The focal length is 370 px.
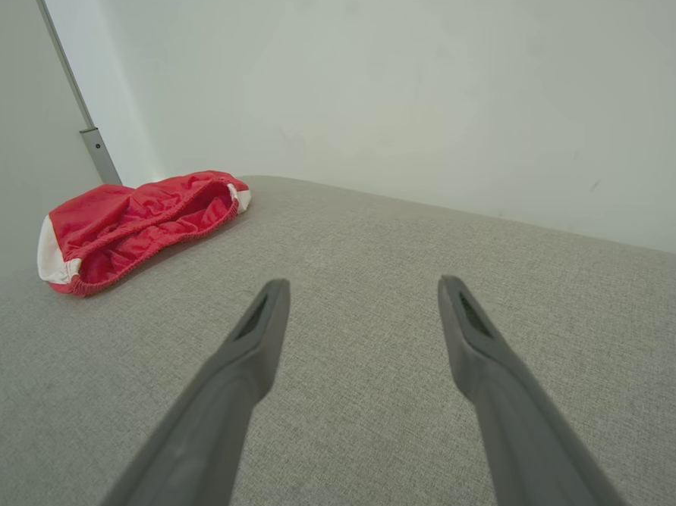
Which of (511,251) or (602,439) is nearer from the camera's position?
(602,439)

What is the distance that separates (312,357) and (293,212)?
0.246 meters

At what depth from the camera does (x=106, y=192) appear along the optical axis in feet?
1.594

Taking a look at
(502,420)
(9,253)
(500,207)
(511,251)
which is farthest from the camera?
(9,253)

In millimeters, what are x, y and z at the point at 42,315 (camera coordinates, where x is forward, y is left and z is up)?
(347, 263, -56)

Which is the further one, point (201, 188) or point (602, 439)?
point (201, 188)

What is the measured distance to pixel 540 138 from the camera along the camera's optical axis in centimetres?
49.0

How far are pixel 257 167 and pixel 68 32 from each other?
571mm

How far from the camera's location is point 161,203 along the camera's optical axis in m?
0.448

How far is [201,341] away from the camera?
0.275 metres

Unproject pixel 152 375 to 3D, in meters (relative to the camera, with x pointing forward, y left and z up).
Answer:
(0.259, 0.127, -0.084)

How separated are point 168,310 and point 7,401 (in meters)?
0.123

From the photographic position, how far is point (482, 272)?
296 millimetres

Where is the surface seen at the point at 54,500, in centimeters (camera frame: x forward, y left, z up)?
(20.3, 15.7, -13.7)

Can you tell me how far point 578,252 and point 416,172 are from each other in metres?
0.357

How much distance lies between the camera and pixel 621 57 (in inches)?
15.77

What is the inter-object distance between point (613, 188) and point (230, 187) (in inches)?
19.03

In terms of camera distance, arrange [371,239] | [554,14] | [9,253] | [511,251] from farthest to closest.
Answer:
1. [9,253]
2. [554,14]
3. [371,239]
4. [511,251]

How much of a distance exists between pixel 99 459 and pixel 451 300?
23.5 cm

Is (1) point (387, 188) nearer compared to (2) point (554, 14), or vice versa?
(2) point (554, 14)

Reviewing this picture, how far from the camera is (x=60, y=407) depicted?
0.841ft

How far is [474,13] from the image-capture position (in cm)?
47.9

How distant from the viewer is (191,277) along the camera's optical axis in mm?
349
